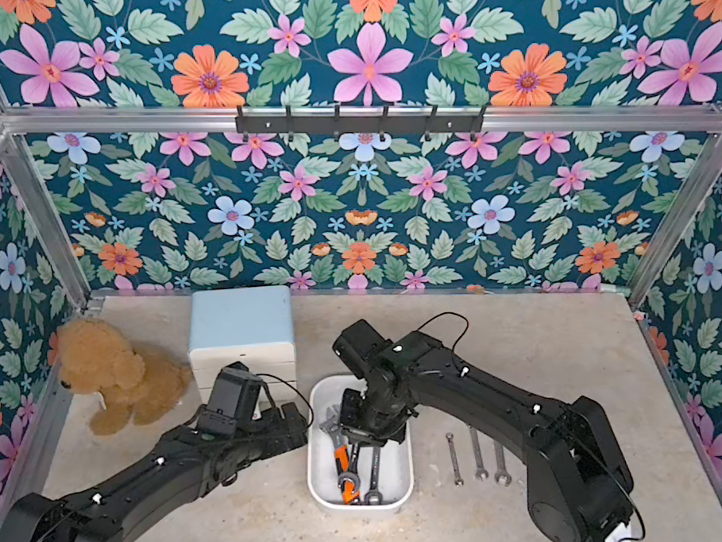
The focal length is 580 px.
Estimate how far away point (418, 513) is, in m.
0.92
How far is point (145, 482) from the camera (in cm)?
55.9
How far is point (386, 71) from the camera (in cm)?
90.6
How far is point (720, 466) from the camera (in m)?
1.02
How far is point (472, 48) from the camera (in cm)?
88.2
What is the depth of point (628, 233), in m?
1.16
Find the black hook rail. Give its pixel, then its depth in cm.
(386, 123), 94.0 cm
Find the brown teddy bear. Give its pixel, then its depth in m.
(131, 381), 0.922 m
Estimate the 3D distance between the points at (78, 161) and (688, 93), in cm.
103.1
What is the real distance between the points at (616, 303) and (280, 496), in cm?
81.1
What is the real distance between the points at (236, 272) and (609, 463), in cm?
85.0
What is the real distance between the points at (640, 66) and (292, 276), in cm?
71.3
